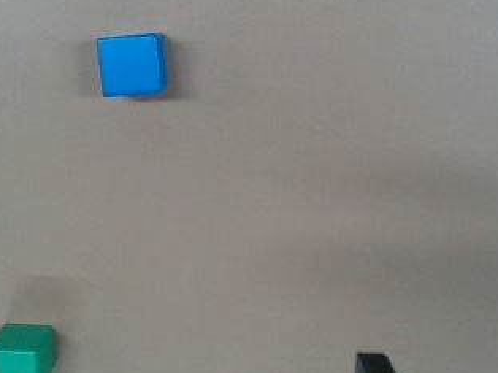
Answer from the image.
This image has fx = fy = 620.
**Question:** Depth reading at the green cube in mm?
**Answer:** 578

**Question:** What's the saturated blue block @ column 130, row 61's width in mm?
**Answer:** 54

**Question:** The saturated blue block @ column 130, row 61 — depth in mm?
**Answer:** 508

